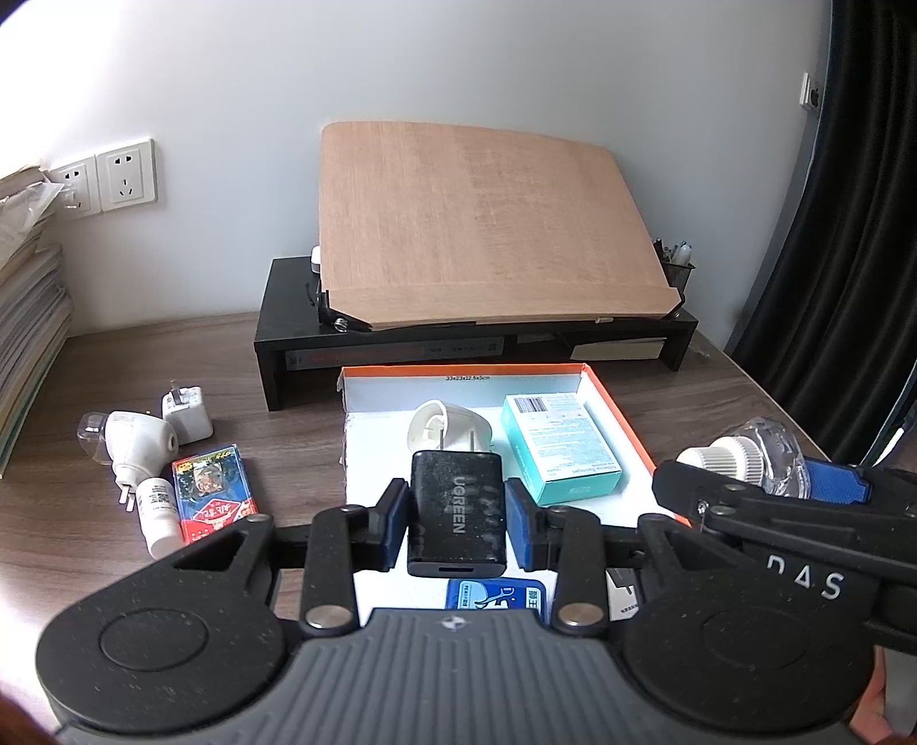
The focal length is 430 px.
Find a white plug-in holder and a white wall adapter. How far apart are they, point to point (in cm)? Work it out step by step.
White plug-in holder: at (450, 433), depth ≈ 29.6 cm
White wall adapter: at (187, 412), depth ≈ 30.3 cm
Offset across the image ≈ 21.8 cm
Depth offset = 30.3 − 29.6 = 0.7 cm
Distance = √(offset across the image² + depth offset²) = √(21.8² + 0.7²) = 21.8 cm
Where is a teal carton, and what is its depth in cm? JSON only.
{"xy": [559, 450], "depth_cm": 32.2}
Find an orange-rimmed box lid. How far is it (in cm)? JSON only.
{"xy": [625, 424], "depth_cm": 32.9}
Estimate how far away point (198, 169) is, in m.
0.39
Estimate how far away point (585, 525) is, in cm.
9.6
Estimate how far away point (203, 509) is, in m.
0.25
